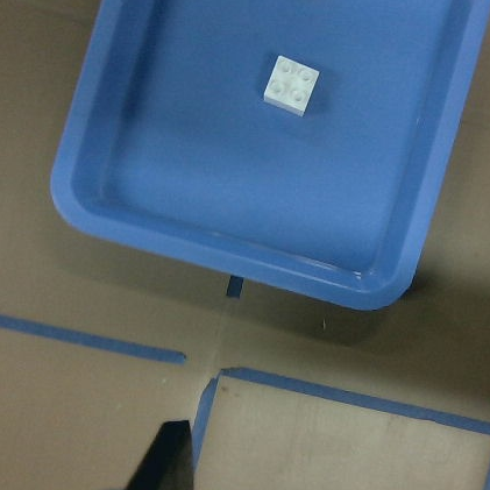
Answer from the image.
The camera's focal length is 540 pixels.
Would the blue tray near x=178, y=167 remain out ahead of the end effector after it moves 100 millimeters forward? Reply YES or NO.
YES
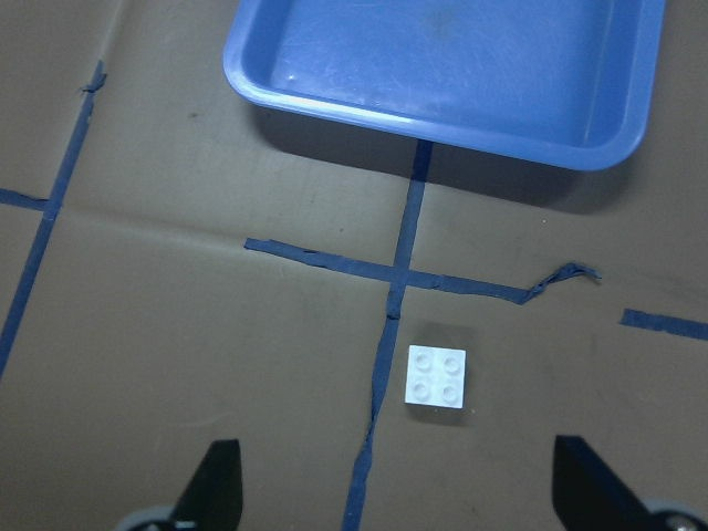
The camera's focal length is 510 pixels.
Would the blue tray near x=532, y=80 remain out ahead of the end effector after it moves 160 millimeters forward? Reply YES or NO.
YES
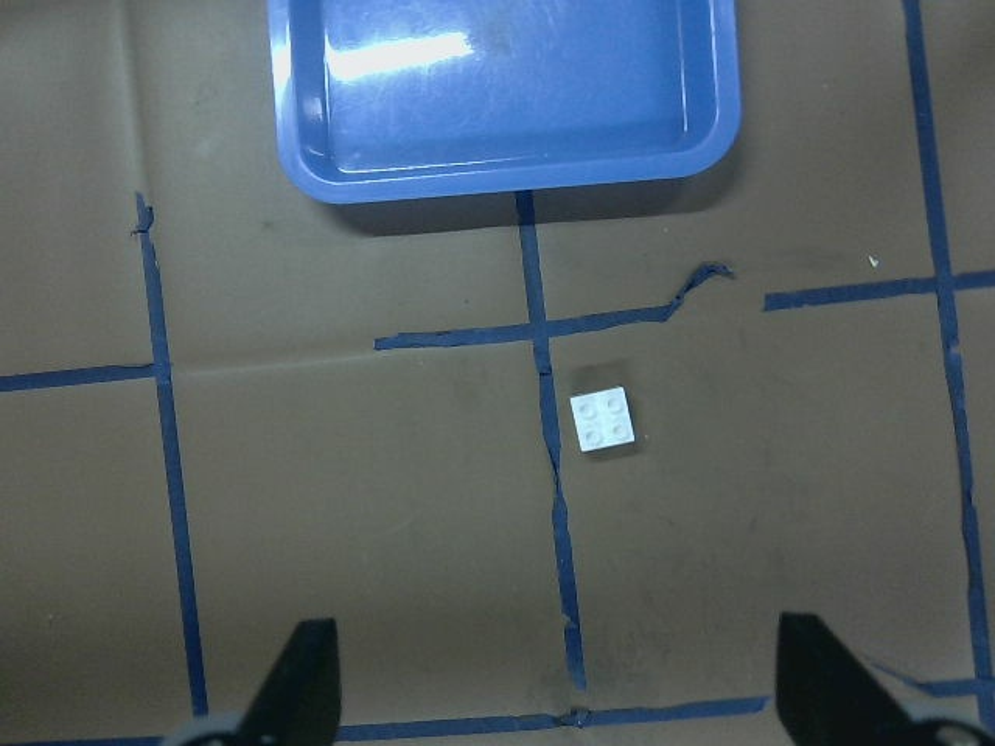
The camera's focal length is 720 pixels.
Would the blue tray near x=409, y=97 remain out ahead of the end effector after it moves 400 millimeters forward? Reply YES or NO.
NO
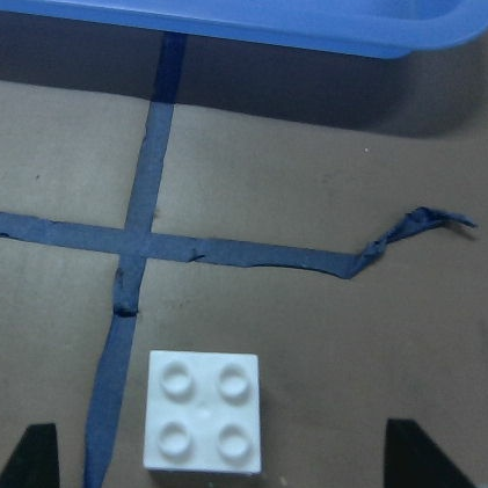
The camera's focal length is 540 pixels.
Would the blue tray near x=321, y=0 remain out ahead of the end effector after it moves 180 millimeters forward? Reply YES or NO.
NO
